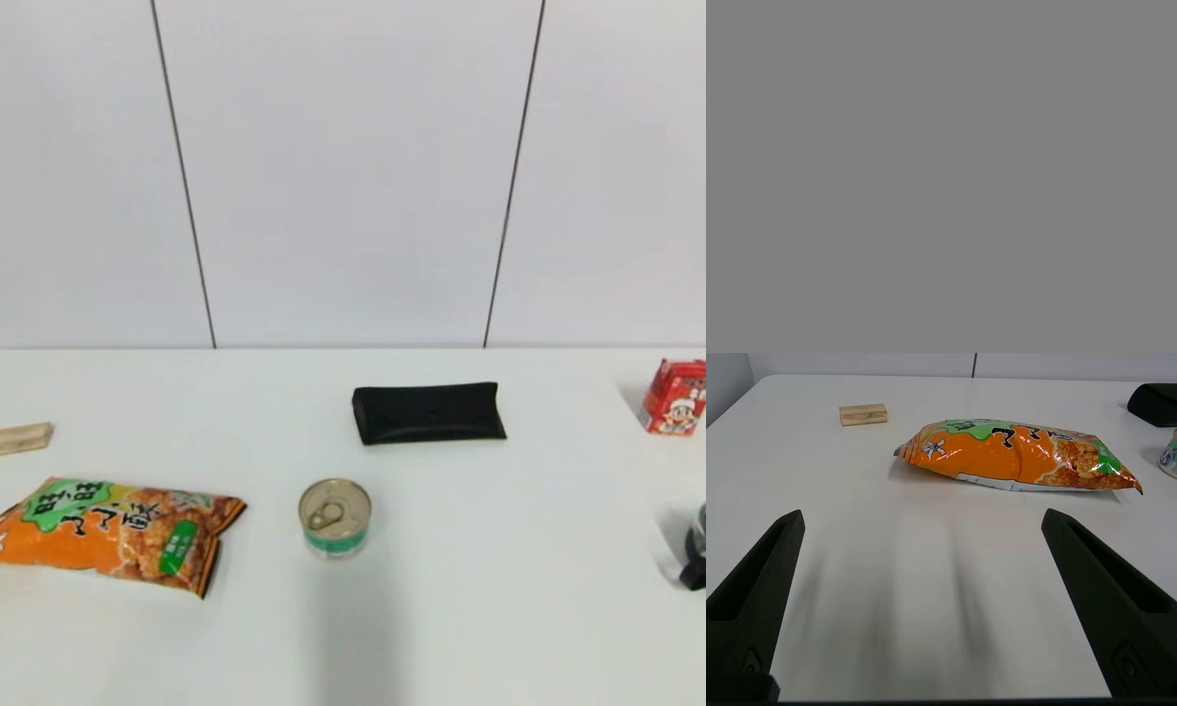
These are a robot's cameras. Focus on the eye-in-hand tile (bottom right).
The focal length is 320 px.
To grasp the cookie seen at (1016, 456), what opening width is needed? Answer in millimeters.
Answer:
Close to 63mm.
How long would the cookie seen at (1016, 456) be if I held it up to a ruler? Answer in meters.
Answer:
close to 0.203m
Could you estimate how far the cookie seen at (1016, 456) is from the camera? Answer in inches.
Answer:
I'd say 11.2in.
